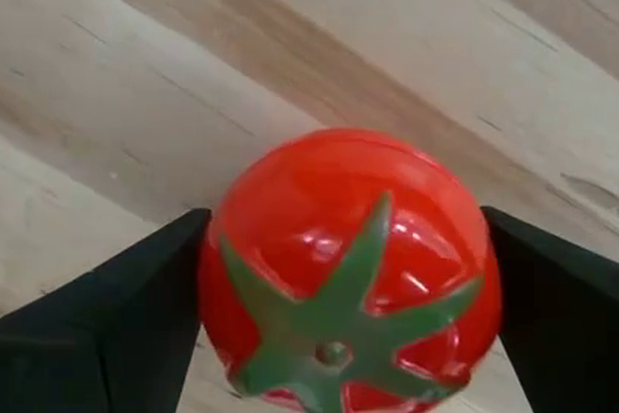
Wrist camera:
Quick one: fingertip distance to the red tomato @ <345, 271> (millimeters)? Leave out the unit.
33
